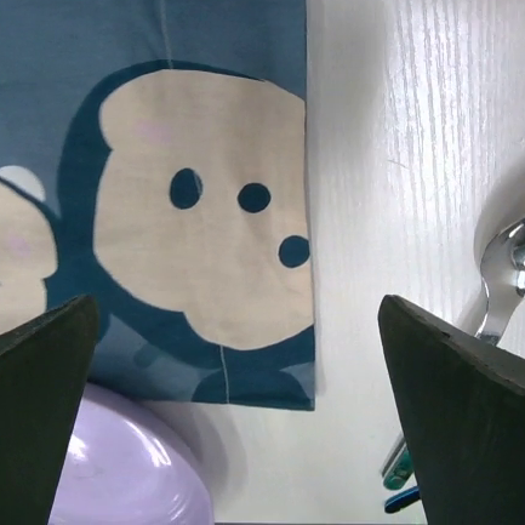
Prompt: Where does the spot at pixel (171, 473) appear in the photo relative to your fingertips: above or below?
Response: below

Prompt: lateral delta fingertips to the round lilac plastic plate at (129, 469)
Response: left 77 millimetres

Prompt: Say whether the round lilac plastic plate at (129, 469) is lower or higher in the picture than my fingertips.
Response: lower

